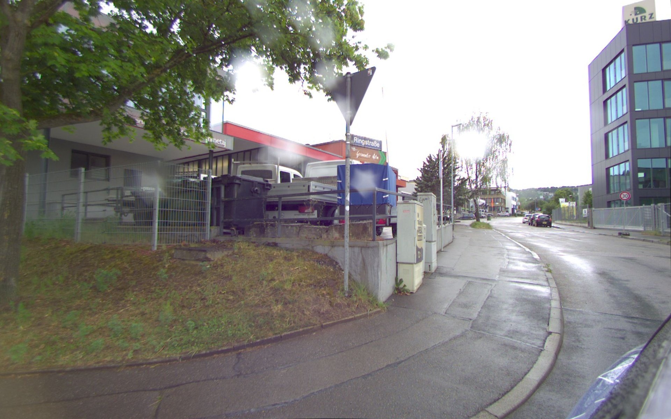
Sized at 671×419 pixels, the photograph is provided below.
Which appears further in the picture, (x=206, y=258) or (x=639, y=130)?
(x=639, y=130)

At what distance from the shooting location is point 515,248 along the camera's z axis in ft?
41.9

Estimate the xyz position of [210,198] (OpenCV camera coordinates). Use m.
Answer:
(-2.40, -0.13, 6.92)

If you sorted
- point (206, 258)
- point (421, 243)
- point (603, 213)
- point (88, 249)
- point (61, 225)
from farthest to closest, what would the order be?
point (603, 213)
point (61, 225)
point (88, 249)
point (421, 243)
point (206, 258)

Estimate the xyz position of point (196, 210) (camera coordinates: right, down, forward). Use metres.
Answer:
(-2.94, 0.10, 7.57)

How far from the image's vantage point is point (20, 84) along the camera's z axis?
14.3ft

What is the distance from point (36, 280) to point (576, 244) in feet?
64.5

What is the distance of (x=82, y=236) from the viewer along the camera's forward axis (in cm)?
721

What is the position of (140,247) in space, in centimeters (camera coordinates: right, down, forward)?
(-340, 72, 618)

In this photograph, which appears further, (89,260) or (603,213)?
(603,213)

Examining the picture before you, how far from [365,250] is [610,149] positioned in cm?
5119

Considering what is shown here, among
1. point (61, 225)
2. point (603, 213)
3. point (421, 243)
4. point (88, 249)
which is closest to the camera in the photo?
point (421, 243)

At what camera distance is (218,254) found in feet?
17.8

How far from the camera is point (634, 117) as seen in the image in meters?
37.3

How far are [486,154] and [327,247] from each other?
38.7 metres

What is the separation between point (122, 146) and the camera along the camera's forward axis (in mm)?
16911

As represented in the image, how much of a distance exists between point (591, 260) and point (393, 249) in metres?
8.47

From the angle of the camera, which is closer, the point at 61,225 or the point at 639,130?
the point at 61,225

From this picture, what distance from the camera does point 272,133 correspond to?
2680 cm

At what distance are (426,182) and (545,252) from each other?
2804 centimetres

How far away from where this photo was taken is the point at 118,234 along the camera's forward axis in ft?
25.7

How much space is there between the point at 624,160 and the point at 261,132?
4053 centimetres

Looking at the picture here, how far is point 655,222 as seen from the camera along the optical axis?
1066 inches
